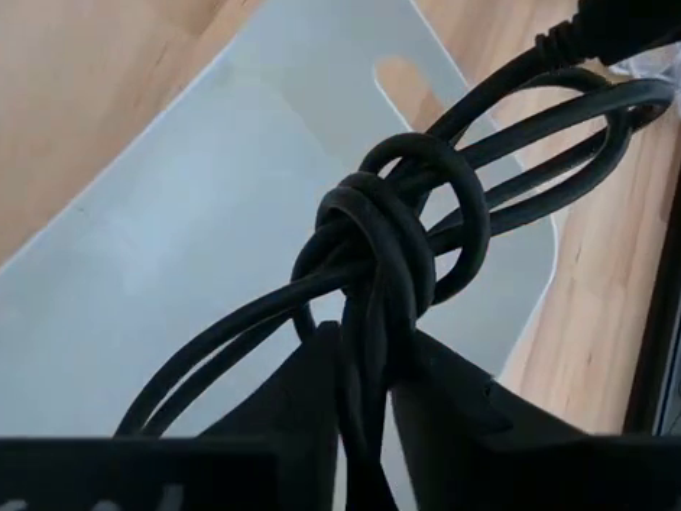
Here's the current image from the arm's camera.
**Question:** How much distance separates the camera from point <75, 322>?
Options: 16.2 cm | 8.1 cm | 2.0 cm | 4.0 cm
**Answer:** 16.2 cm

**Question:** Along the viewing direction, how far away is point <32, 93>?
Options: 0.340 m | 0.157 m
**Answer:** 0.157 m

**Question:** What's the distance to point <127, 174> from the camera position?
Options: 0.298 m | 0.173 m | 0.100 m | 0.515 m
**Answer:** 0.173 m

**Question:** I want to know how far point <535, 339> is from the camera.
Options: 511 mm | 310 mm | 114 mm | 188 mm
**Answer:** 310 mm

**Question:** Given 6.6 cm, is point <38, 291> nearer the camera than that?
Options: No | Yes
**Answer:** No

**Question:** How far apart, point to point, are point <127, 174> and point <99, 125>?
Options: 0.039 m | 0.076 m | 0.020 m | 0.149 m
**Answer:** 0.020 m

